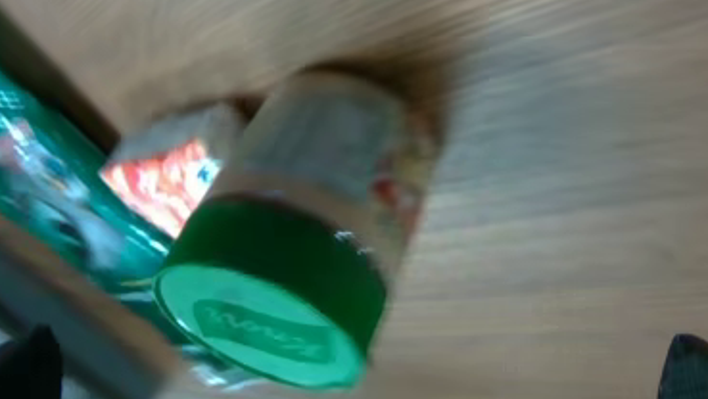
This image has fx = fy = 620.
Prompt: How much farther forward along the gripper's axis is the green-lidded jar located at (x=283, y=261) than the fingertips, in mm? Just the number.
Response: 59

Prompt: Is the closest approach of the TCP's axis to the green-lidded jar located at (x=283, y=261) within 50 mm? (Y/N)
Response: Y

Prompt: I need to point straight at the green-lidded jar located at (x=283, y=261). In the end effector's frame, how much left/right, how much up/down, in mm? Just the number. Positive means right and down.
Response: [-20, 24]

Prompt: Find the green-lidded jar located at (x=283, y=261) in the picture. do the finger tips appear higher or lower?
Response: lower

